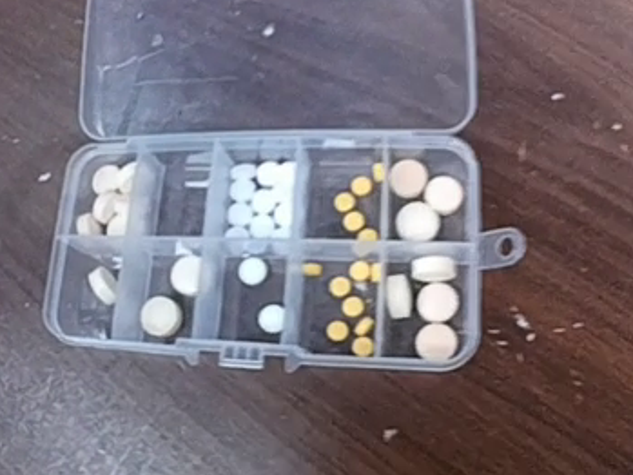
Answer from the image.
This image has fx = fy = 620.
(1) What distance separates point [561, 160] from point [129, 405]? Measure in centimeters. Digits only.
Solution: 15.5
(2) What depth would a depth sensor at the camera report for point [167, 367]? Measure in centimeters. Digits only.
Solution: 18.3
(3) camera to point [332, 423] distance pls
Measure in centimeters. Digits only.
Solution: 17.1
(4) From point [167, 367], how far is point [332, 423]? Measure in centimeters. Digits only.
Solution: 5.4
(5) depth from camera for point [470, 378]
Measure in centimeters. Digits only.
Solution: 16.9
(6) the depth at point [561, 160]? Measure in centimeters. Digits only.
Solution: 18.3
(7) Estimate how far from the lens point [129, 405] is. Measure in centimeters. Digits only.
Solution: 18.1
